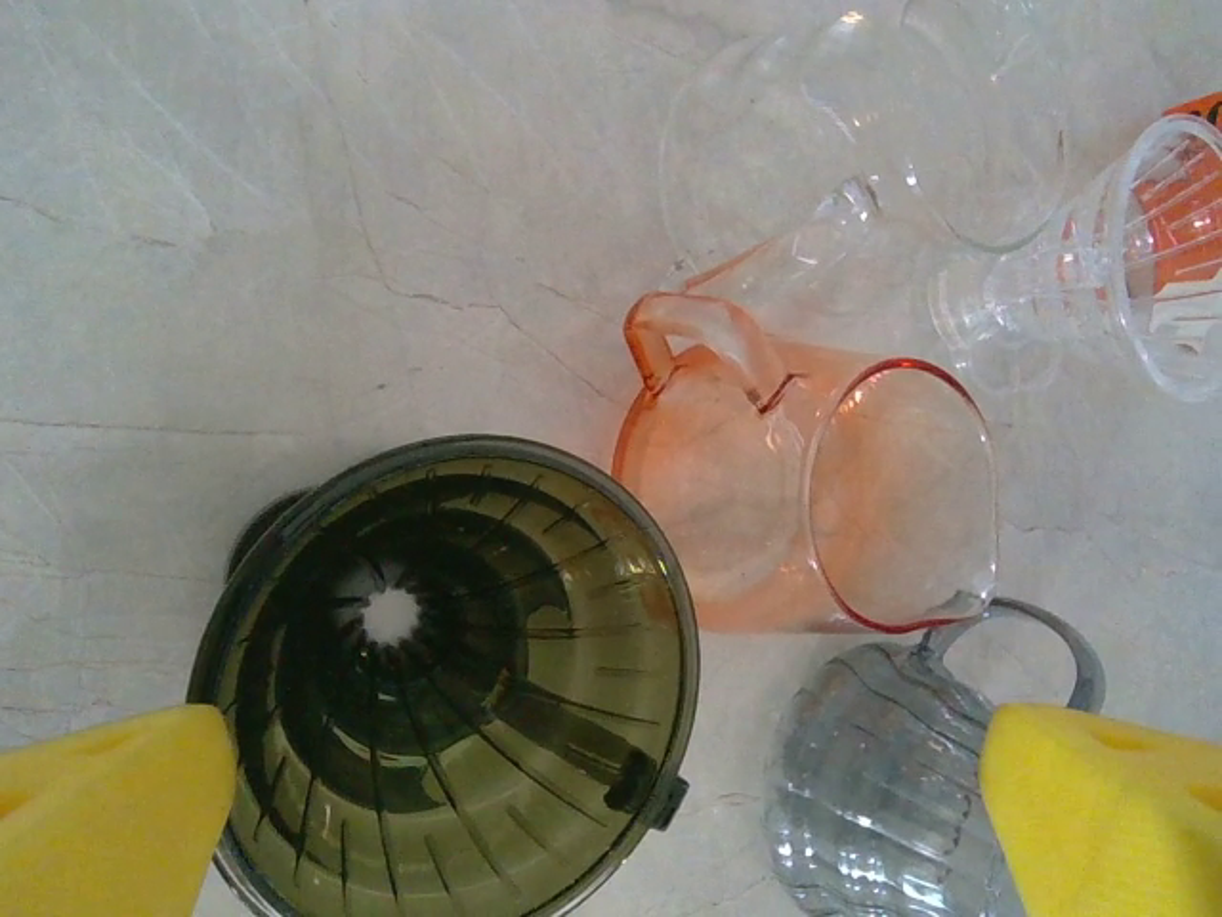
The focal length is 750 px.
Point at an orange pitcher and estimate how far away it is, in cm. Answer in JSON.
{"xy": [774, 511], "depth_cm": 19.9}
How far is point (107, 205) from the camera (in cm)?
18.7
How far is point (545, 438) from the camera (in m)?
0.24
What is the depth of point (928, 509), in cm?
22.6
